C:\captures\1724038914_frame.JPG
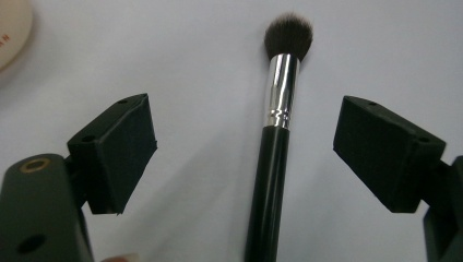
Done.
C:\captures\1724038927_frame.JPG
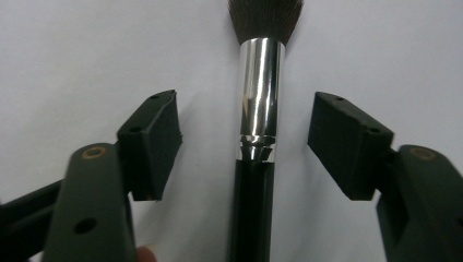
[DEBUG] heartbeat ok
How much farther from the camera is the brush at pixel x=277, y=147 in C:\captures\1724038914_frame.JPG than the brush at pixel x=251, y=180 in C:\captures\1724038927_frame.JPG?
4.3 cm

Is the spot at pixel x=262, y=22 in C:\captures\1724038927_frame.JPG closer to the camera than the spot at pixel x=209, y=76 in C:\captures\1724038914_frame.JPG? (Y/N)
Y

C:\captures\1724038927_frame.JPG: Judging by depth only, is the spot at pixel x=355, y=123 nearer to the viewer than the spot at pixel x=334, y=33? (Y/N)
Y

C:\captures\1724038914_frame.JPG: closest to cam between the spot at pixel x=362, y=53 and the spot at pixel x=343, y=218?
the spot at pixel x=343, y=218

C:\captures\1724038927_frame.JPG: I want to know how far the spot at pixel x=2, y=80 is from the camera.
~11.0 cm

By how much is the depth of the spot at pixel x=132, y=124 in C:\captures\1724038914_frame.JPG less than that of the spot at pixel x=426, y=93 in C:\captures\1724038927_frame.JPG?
3.8 cm

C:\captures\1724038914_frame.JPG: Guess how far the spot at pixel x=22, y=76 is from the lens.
~15.6 cm

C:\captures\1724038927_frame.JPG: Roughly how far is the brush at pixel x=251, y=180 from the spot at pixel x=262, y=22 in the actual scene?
~6.4 cm

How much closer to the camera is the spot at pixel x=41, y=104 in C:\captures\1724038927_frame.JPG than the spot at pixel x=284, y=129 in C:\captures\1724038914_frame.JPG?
3.2 cm

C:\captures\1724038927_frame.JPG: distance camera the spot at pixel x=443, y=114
~12.2 cm

